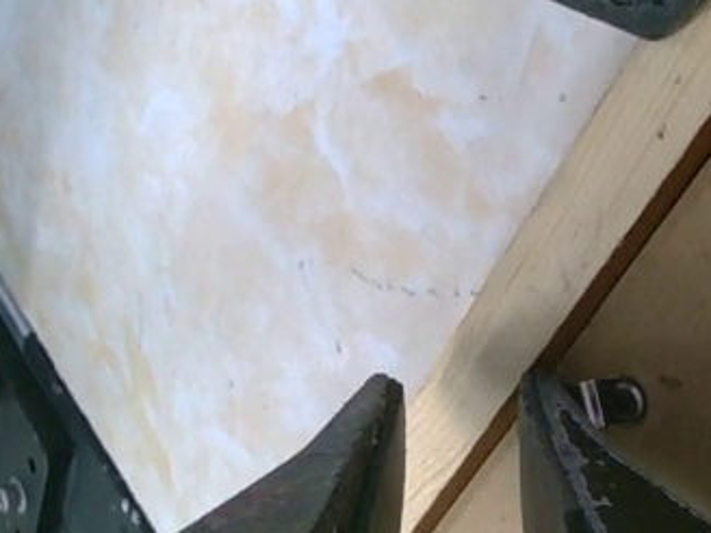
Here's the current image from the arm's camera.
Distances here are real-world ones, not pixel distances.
Please determine how far apart the spot at 204,449 and the spot at 345,157 are. Round it. roughly 4 inches
The spot at 204,124 closer than the spot at 386,358? Yes or no? no
What's the camera depth reading for the spot at 668,406? Round it. roughly 5 inches
Nearer to camera: the spot at 679,211, or the spot at 345,157? the spot at 679,211
